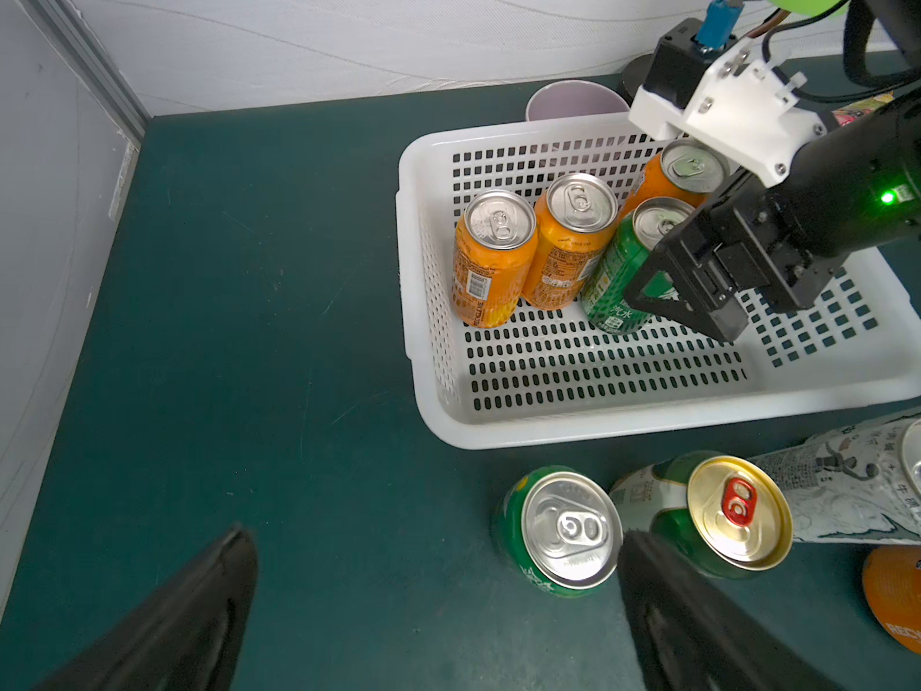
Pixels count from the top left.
(1) After a 270 millimetres push forward along its pointing axis, is the end effector still shy of the basket near <668, 413>? (yes/no)
Solution: No
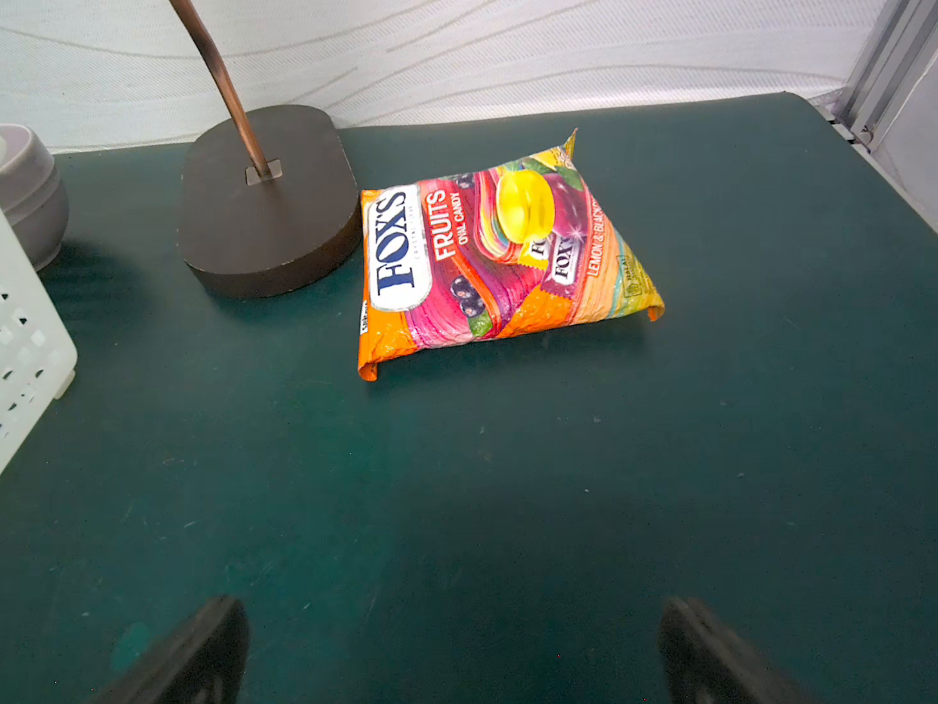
(2) After a 320 millimetres push forward along its pointing axis, is the end effector still shy of the colourful candy bag near <501, 254>? (yes/no)
Solution: No
